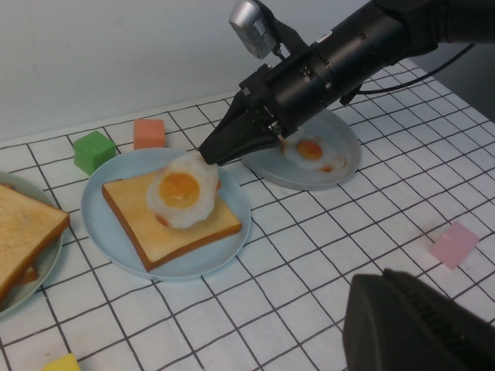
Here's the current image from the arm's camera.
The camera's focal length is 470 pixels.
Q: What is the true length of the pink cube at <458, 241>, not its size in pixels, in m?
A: 0.05
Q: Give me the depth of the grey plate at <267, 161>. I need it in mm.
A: 644
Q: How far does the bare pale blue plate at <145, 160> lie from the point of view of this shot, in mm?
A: 586
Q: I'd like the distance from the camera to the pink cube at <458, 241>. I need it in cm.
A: 57
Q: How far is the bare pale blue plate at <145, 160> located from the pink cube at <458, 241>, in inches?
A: 15
